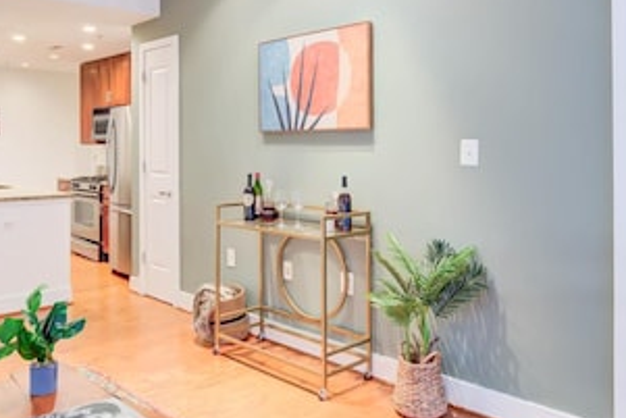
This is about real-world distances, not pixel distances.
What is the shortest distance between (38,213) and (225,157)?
5.15ft

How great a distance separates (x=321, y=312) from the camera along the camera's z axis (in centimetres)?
328

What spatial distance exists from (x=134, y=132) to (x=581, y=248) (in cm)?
367

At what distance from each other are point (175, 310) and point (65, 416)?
2.79m

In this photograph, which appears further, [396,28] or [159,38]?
[159,38]

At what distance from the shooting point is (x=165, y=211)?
15.1 ft

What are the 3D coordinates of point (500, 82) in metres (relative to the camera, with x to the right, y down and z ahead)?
(0.81, -0.57, 2.68)

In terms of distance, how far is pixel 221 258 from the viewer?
13.7ft

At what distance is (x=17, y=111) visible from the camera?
313 inches

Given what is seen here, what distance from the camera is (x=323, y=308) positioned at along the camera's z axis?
3025 mm

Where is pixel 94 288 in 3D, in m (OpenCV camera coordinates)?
(-1.92, 0.68, 5.10)

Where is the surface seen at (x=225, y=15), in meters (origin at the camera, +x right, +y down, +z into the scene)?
(-0.61, -1.34, 3.93)

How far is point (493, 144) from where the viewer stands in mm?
2720

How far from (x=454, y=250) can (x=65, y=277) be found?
10.2 feet

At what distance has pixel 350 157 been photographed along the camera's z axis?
3306 millimetres

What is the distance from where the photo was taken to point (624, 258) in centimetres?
241

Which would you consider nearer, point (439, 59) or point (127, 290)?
point (439, 59)

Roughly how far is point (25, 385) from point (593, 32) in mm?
2463

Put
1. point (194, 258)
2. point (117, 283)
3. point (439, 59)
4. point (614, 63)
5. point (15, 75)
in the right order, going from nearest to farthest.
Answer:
point (614, 63) → point (439, 59) → point (194, 258) → point (117, 283) → point (15, 75)

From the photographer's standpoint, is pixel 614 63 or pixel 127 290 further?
pixel 127 290

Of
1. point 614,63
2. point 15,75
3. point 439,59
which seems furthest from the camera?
point 15,75

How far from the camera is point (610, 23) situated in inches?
92.5

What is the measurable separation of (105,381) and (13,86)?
629cm
